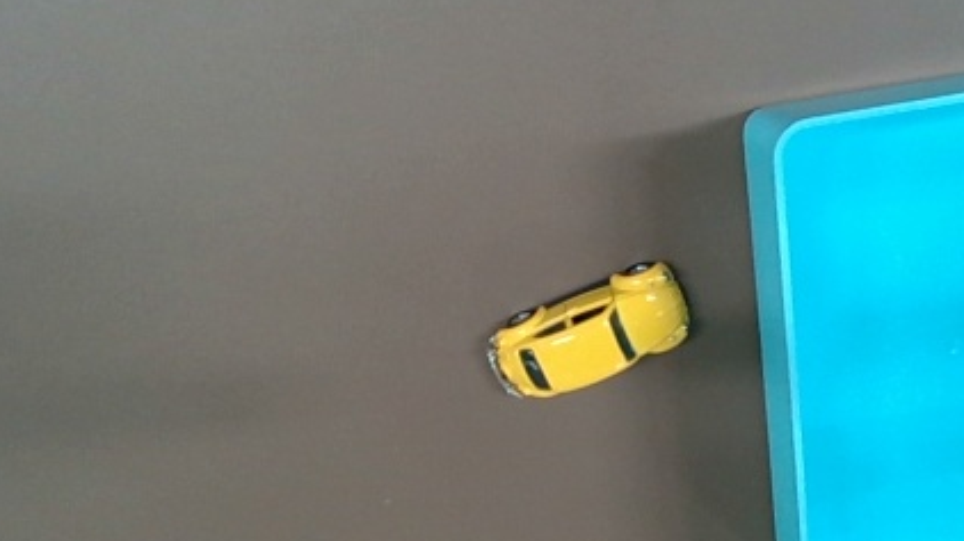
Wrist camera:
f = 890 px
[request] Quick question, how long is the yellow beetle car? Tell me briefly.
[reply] 0.110 m end to end.
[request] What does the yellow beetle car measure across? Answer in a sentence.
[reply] That'd be about 0.050 m.
